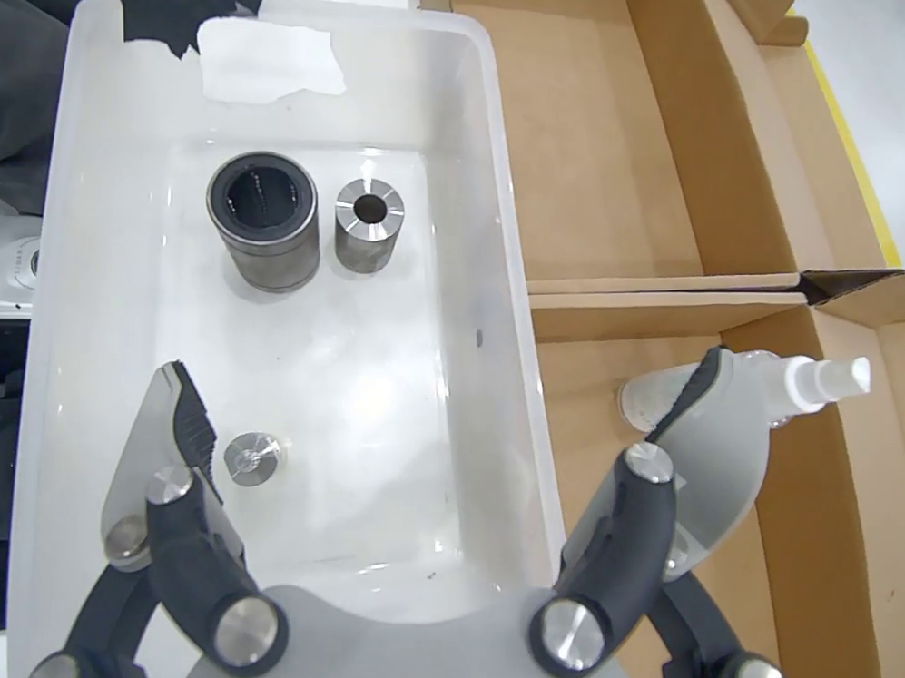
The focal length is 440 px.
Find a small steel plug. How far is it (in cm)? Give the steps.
Position in the image: (256, 455)
Endpoints: (234, 438), (272, 476)
Size in pixels = √((272 - 234)² + (476 - 438)²) = 54 px
Physical size ≈ 2.5 cm
Distance = focal length · physical size / size in pixels = 440 · 2.5 / 54 = 20.4 cm
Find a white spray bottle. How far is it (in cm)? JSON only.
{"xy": [807, 378], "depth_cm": 18.1}
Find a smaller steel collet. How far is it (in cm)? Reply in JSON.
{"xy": [367, 221], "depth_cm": 25.1}
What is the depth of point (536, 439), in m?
0.179
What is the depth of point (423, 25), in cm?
21.9
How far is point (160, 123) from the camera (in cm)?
26.1
